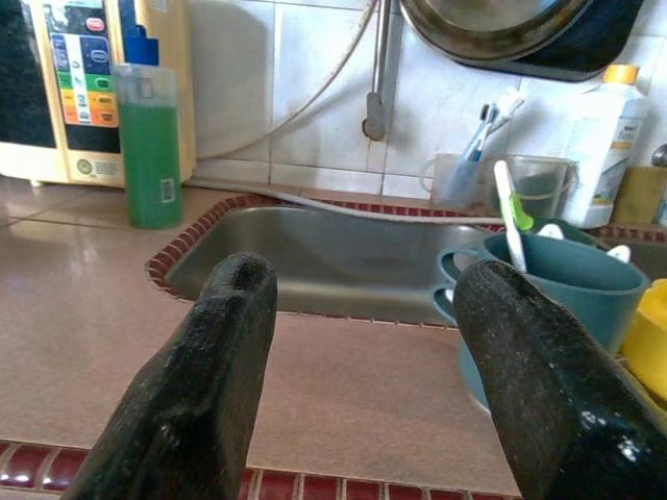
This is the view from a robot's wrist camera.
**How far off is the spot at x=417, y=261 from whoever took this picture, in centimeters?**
66.7 cm

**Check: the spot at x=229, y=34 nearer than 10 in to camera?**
no

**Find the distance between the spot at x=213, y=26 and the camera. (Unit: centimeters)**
63.5 cm

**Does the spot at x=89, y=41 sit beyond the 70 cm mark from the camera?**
no

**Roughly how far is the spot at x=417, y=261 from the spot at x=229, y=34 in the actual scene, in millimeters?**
454 mm

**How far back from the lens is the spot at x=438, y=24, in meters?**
0.577 m

